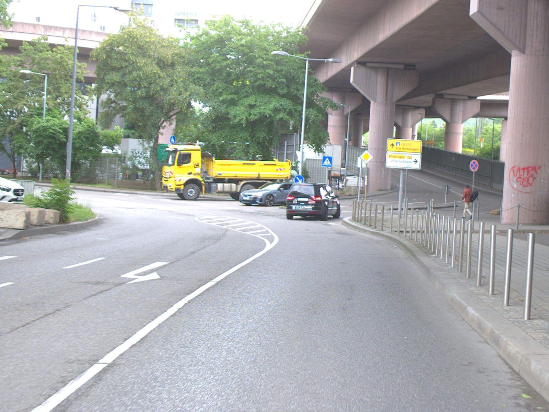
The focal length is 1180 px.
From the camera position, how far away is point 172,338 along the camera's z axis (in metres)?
11.4

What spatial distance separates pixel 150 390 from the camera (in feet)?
28.3

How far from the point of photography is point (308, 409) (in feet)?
26.1

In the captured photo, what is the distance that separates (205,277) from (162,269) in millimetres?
1620

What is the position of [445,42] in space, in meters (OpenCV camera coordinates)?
(11.00, -10.42, 75.38)

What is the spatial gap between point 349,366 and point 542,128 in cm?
3817

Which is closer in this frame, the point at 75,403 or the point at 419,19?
the point at 75,403

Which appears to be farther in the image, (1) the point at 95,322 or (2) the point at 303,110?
(2) the point at 303,110

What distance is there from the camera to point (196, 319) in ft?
43.3

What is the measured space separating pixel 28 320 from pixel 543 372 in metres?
5.96

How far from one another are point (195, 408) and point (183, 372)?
4.98 feet

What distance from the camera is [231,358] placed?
10.2 metres

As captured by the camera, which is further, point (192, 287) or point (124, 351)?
point (192, 287)

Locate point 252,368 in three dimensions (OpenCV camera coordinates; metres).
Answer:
(-0.18, 1.33, 9.66)

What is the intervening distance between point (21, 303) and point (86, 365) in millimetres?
5015

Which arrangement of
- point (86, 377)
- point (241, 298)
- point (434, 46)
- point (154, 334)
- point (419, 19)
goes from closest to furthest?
point (86, 377) < point (154, 334) < point (241, 298) < point (419, 19) < point (434, 46)

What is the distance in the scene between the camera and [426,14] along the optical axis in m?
62.7

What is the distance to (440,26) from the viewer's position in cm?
6637

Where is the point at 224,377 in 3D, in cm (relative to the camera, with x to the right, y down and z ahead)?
(-39, 132, 914)

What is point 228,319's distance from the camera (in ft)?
43.2

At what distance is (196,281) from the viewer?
60.3ft

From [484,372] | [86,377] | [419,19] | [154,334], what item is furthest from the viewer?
[419,19]

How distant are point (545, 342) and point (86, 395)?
4.41m
